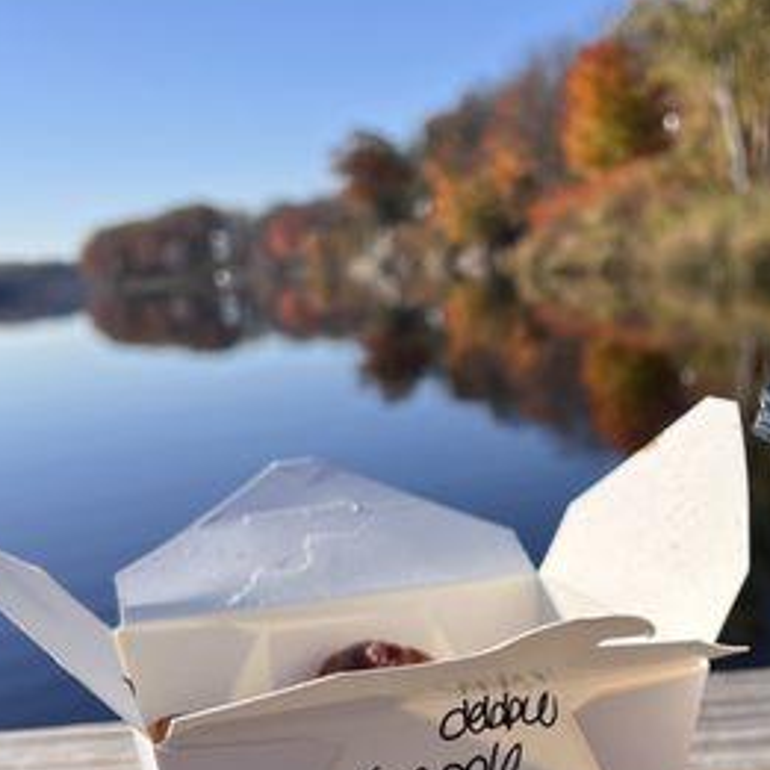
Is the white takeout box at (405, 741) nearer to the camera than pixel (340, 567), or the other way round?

white takeout box at (405, 741)

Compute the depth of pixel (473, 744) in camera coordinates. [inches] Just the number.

15.9

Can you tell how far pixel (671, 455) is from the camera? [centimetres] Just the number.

44.6

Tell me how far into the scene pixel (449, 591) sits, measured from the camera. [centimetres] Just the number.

49.4

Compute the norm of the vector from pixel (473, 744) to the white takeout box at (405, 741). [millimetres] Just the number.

17

